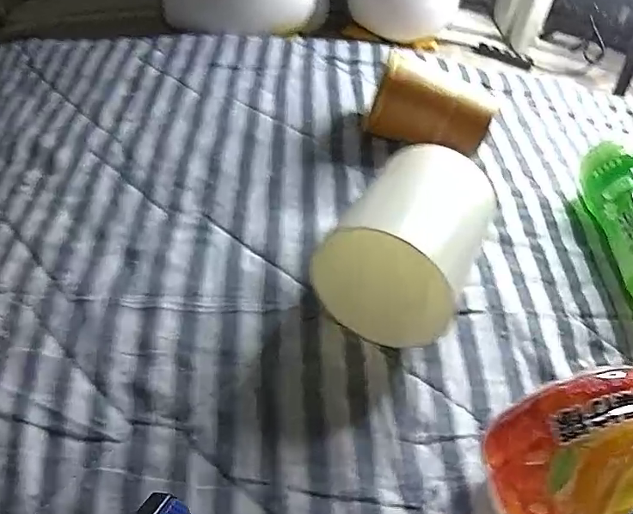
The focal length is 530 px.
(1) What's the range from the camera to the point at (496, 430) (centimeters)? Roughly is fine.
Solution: It's about 19 cm away.
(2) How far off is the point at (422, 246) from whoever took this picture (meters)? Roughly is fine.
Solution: 0.23 m from the camera.
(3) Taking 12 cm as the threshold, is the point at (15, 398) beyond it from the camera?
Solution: yes
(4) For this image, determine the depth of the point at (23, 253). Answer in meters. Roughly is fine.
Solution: Estimated at 0.30 m.
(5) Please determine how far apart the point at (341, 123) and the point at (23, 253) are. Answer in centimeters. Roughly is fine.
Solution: Around 25 cm.
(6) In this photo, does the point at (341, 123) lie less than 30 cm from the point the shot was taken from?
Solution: no
